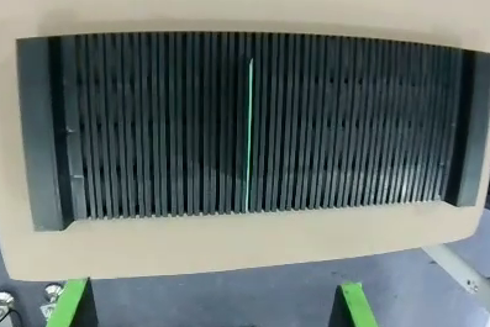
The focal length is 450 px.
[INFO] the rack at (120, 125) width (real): 18cm
